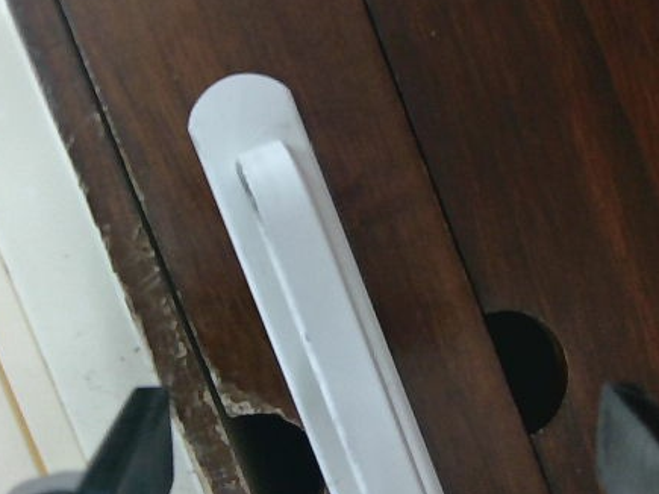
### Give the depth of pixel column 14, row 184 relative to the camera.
198 millimeters from the camera.

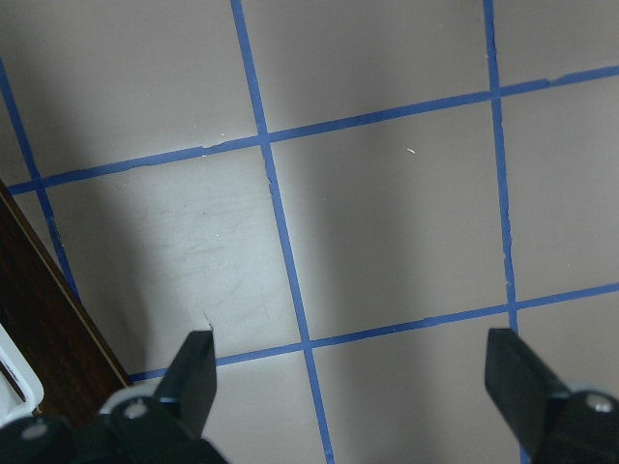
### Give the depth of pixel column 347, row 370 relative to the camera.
529 millimeters from the camera.

